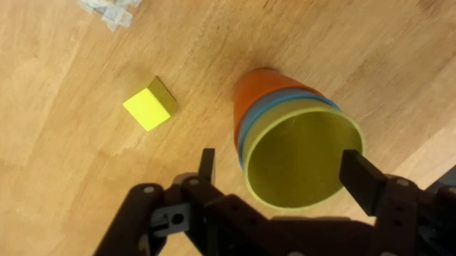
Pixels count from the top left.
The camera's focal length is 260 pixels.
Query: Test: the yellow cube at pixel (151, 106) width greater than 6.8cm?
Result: No.
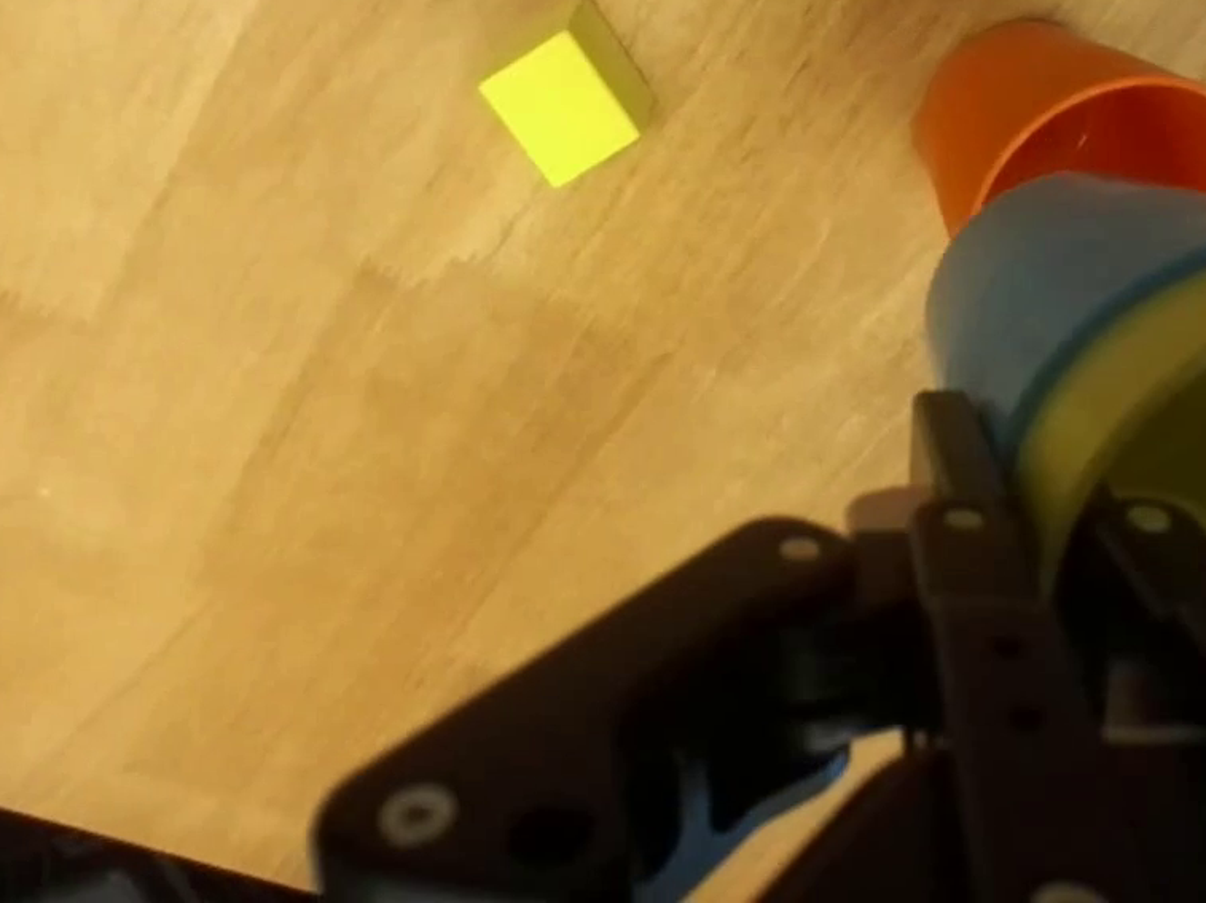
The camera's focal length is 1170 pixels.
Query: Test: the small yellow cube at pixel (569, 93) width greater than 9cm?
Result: No.
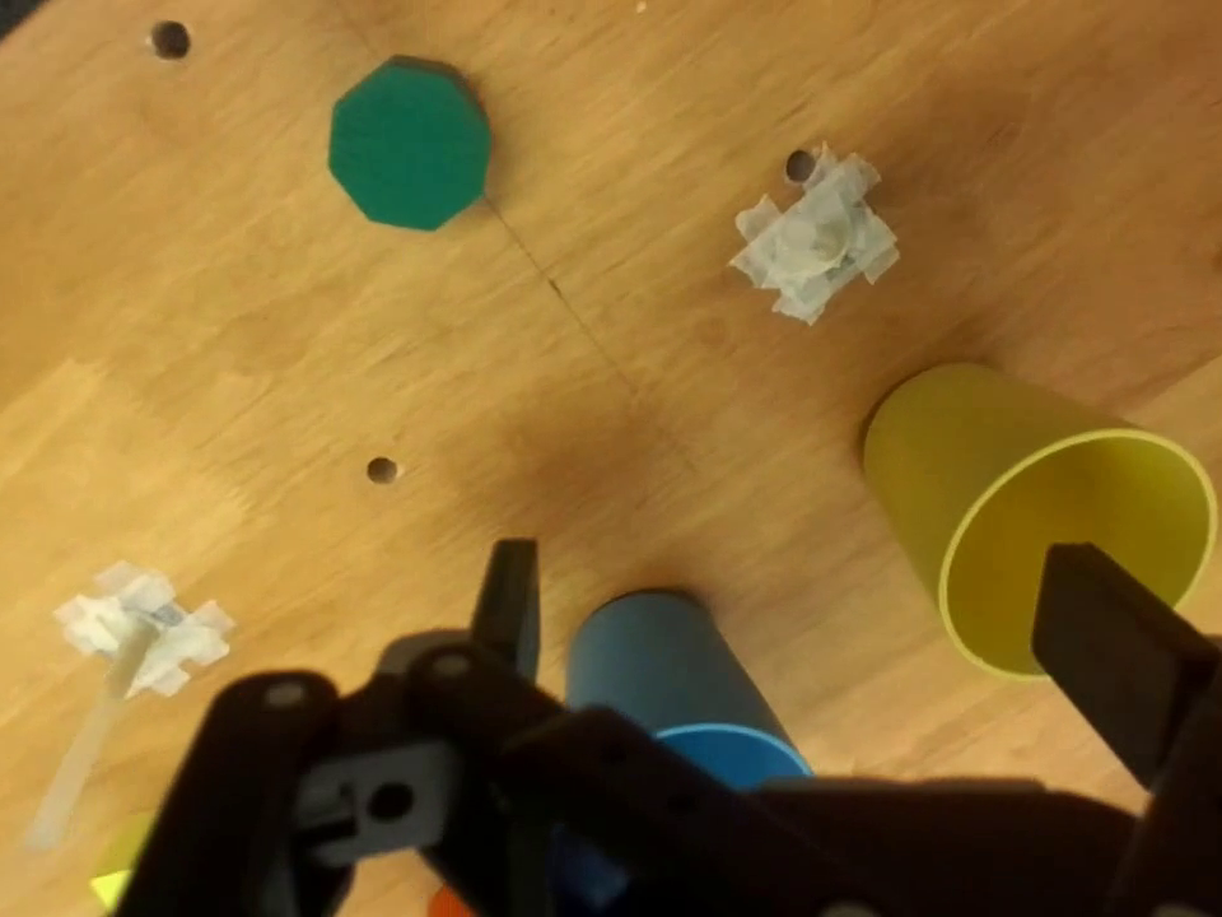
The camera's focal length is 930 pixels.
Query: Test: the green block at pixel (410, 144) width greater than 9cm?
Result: No.
